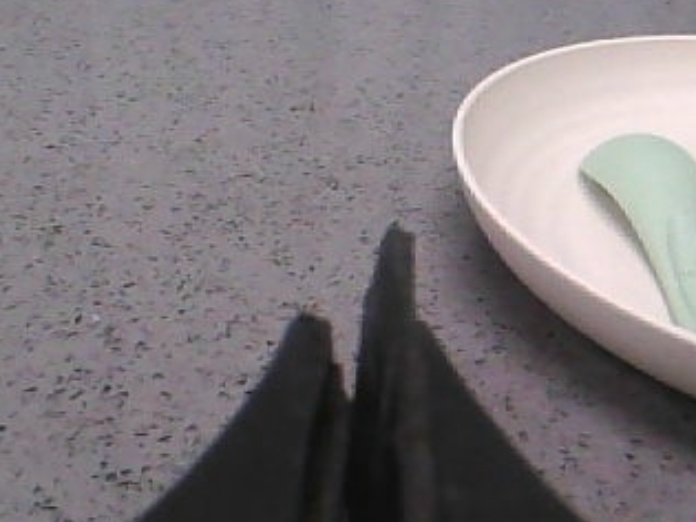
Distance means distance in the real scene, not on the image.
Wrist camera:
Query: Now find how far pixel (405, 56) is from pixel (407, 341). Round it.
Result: Approximately 36 centimeters.
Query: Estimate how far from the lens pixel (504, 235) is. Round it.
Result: Pixel (504, 235) sits about 27 centimeters away.
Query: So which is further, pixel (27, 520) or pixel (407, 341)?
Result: The more distant is pixel (27, 520).
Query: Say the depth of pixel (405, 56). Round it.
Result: About 46 centimeters from the camera.
